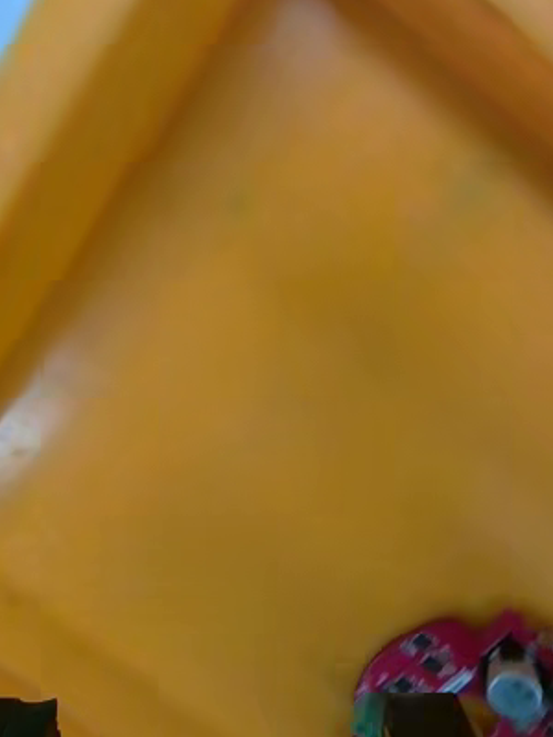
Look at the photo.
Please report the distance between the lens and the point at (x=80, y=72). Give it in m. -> 0.144
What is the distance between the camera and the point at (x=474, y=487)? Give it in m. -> 0.226
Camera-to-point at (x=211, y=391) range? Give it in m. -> 0.224
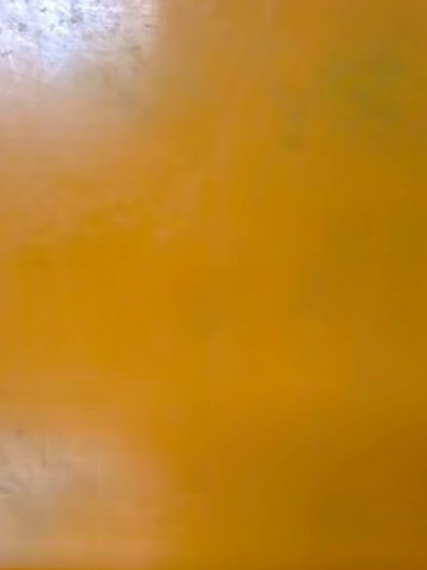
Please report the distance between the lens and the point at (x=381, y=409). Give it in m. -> 0.179
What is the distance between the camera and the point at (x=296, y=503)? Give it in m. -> 0.188
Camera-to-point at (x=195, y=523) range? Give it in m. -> 0.191
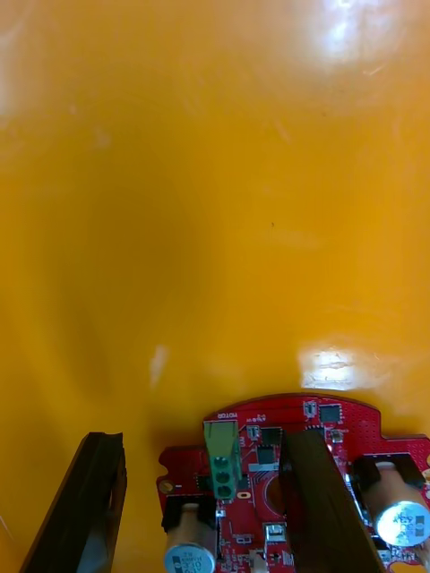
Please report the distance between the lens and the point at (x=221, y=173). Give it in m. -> 0.079
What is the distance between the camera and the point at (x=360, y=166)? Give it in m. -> 0.077
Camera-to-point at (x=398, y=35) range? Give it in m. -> 0.067
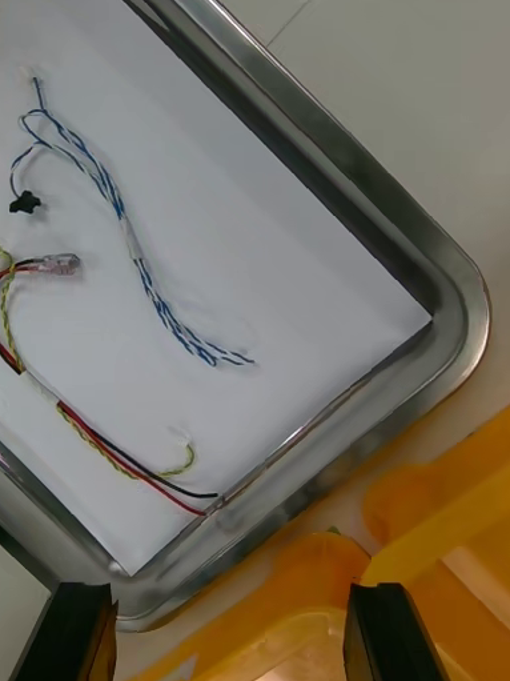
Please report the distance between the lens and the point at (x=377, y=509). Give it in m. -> 0.258
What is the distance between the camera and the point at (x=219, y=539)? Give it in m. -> 0.256
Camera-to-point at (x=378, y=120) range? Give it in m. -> 0.228
